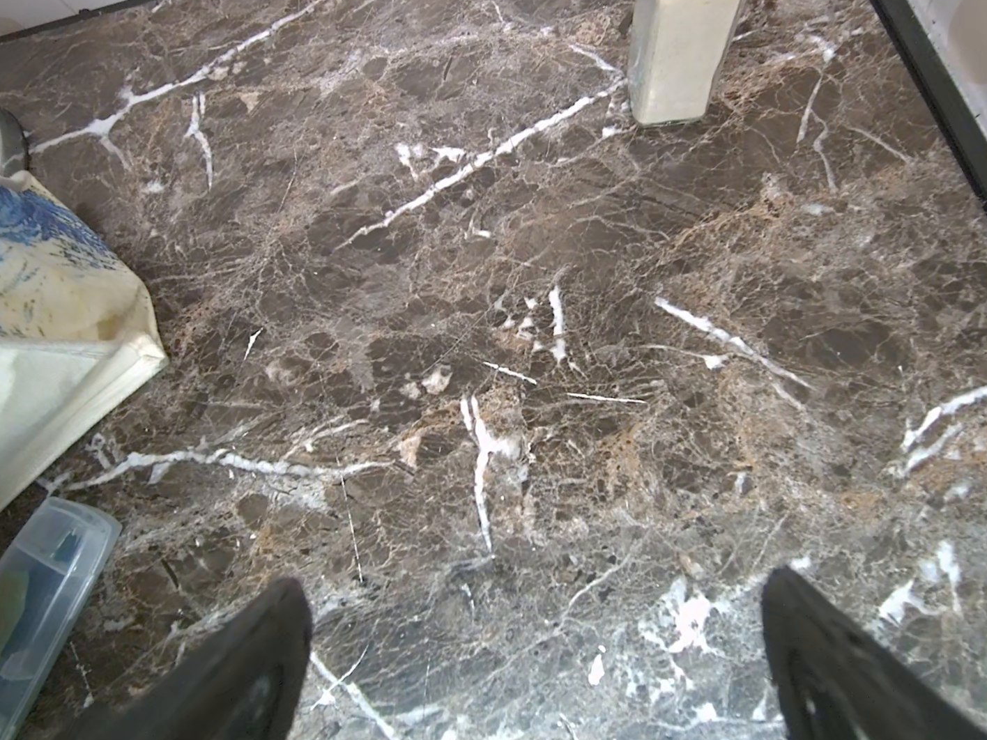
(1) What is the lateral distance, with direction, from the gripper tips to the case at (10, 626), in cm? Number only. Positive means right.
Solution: -24.5
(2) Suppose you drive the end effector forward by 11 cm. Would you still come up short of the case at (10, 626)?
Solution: no
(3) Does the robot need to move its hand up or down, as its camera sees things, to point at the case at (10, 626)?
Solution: down
